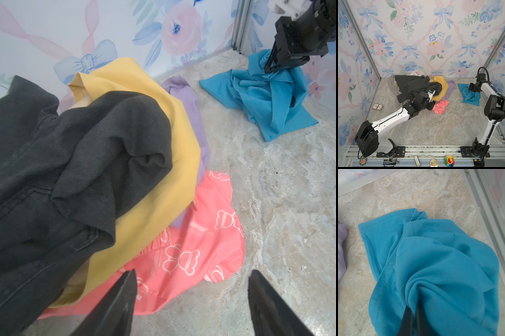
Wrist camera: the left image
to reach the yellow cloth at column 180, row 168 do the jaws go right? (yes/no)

No

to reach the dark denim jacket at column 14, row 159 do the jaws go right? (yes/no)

No

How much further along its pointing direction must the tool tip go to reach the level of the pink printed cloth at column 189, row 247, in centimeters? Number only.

13.6

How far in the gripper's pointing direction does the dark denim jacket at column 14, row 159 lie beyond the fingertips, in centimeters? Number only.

12.1

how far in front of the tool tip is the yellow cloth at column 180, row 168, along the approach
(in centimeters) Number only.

17.6

